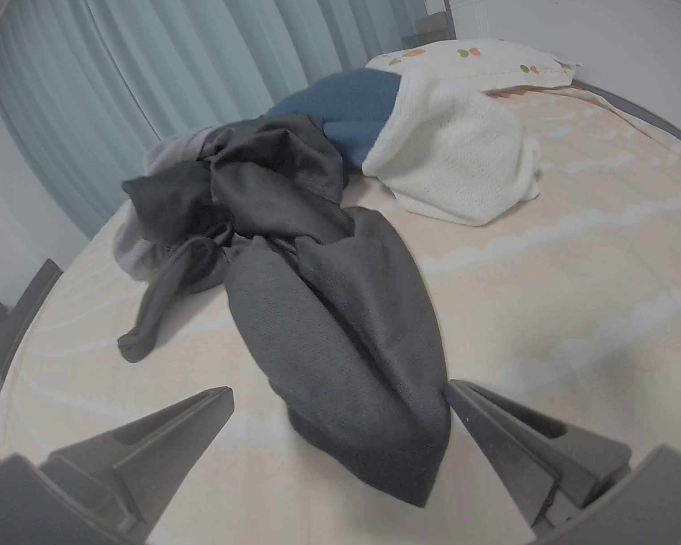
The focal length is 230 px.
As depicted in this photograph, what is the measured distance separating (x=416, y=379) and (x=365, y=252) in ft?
0.235

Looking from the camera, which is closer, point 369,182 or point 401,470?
point 401,470

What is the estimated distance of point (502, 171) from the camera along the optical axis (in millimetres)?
131

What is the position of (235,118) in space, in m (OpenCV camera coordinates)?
(-0.591, -0.874, 1.097)

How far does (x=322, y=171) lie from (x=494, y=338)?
0.166 metres

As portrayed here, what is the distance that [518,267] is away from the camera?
0.121 meters

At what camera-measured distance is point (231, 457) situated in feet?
0.320

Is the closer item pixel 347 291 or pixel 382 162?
pixel 347 291

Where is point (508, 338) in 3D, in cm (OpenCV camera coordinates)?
(8.3, 3.2, 9.9)

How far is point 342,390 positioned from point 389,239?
9.2cm

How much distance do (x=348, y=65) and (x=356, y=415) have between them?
143.2 centimetres

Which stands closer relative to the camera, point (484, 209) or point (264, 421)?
point (264, 421)

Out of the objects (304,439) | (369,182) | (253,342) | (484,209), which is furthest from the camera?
(369,182)

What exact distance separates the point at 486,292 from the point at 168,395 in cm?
22.4

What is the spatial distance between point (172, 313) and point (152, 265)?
9.5cm

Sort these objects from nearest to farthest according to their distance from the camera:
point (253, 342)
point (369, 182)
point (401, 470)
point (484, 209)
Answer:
1. point (401, 470)
2. point (253, 342)
3. point (484, 209)
4. point (369, 182)

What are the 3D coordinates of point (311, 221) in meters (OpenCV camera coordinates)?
(-0.020, -0.035, 0.157)

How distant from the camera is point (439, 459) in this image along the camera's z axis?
7.4cm

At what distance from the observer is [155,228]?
18.5cm

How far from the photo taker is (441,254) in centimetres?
14.7

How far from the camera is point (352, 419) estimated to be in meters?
0.086

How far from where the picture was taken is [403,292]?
12.0 cm

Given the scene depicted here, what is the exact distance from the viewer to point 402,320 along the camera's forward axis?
0.360ft
